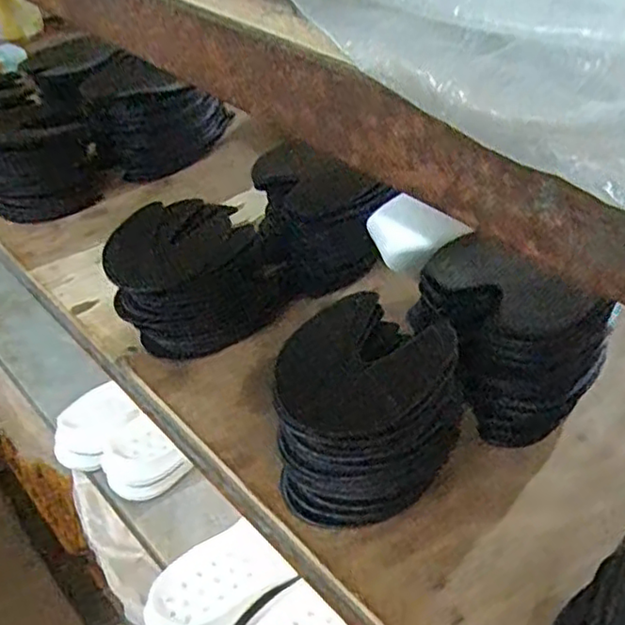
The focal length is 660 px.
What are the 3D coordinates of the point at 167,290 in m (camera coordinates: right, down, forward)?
(-0.105, -0.016, 0.473)

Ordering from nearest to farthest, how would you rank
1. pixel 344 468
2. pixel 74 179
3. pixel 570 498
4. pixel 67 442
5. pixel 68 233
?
pixel 344 468 → pixel 570 498 → pixel 68 233 → pixel 74 179 → pixel 67 442

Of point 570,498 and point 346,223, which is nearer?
point 570,498

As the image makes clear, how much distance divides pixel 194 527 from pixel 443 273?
56.4 centimetres

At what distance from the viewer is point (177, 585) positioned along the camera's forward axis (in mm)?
717

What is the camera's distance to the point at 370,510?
15.77 inches

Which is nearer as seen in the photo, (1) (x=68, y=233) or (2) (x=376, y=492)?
(2) (x=376, y=492)

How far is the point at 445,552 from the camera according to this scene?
0.396 metres

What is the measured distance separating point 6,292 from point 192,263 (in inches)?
33.83

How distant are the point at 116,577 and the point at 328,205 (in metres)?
1.052

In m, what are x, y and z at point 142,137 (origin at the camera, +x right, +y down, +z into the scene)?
(-0.190, -0.195, 0.733)

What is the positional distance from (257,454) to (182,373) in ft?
0.364

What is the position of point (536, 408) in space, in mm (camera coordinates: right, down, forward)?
(151, 65, 445)

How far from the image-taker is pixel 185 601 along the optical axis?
70.2 cm

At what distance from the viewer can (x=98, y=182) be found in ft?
2.529

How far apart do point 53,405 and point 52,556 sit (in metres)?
0.837

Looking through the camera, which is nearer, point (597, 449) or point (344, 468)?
point (344, 468)

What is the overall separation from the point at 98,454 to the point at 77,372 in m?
0.242

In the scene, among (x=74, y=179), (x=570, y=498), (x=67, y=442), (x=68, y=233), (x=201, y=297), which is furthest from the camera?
(x=67, y=442)

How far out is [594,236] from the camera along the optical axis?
14.6 centimetres

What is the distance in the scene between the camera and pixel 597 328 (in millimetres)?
423

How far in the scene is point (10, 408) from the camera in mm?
1622

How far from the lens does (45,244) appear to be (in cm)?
66.5
